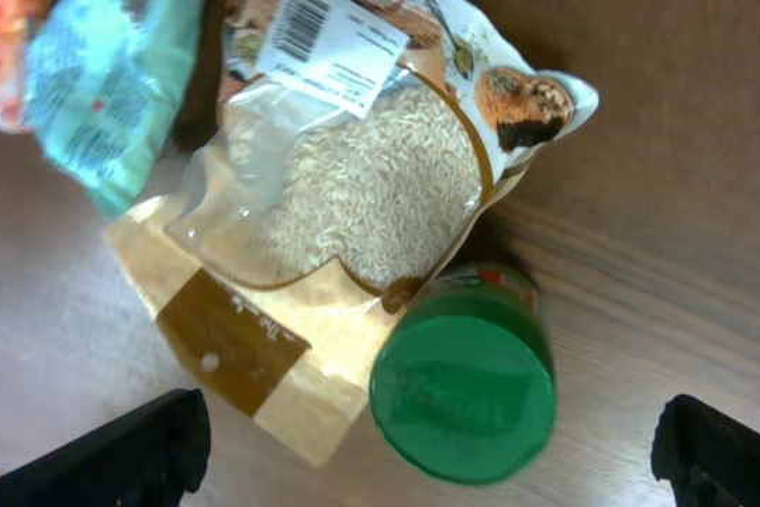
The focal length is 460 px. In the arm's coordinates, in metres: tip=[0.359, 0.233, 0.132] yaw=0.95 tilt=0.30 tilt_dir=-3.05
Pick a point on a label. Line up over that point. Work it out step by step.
Label: at (331, 51)
Spot straight below the gripper: (460, 323)
Gap right in the picture ≈ -0.060 m
Gap up in the picture ≈ 0.096 m
Picture right, in the arm's axes = (cos(yaw), sin(yaw)) = (cos(0.95), sin(0.95)) = (0.582, 0.813)
Picture up, in the arm's axes = (-sin(yaw), cos(yaw)) = (-0.813, 0.582)
Move = gap right × picture right + gap up × picture up = -0.060 × (0.582, 0.813) + 0.096 × (-0.813, 0.582) = (-0.113, 0.007) m
Goal = tip + move = (0.359, 0.233) + (-0.113, 0.007) = (0.246, 0.240) m
Length of the move = √((-0.113)² + 0.007²) = 0.113 m
Lined up already (within 0.02 m)? 0.113 ≥ 0.02, so no
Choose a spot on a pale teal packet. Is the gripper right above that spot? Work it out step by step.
Pale teal packet: at (111, 49)
Spot straight below the gripper: (460, 323)
Gap right in the picture ≈ -0.172 m
Gap up in the picture ≈ 0.102 m
Picture right, in the arm's axes = (cos(yaw), sin(yaw)) = (cos(0.95), sin(0.95)) = (0.582, 0.813)
Picture up, in the arm's axes = (-sin(yaw), cos(yaw)) = (-0.813, 0.582)
Move = gap right × picture right + gap up × picture up = -0.172 × (0.582, 0.813) + 0.102 × (-0.813, 0.582) = (-0.183, -0.080) m
Goal = tip + move = (0.359, 0.233) + (-0.183, -0.080) = (0.176, 0.153) m
Length of the move = √((-0.183)² + (-0.080)²) = 0.200 m
Lined up (within 0.02 m)? 0.200 ≥ 0.02, so no
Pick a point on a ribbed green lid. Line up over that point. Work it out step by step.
Ribbed green lid: at (462, 382)
Spot straight below the gripper: (460, 323)
Gap right in the picture ≈ 0.002 m
Gap up in the picture ≈ -0.021 m
Picture right, in the arm's axes = (cos(yaw), sin(yaw)) = (cos(0.95), sin(0.95)) = (0.582, 0.813)
Picture up, in the arm's axes = (-sin(yaw), cos(yaw)) = (-0.813, 0.582)
Move = gap right × picture right + gap up × picture up = 0.002 × (0.582, 0.813) + (-0.021) × (-0.813, 0.582) = (0.018, -0.011) m
Goal = tip + move = (0.359, 0.233) + (0.018, -0.011) = (0.377, 0.222) m
Length of the move = √(0.018² + (-0.011)²) = 0.021 m
Lined up already (within 0.02 m)? 0.021 ≥ 0.02, so no
